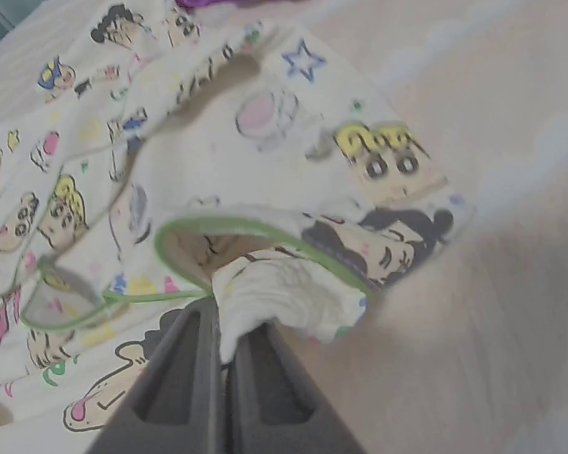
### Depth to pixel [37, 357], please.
13.7 cm.

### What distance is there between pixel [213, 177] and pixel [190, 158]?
2.0 cm.

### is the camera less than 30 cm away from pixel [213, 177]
Yes.

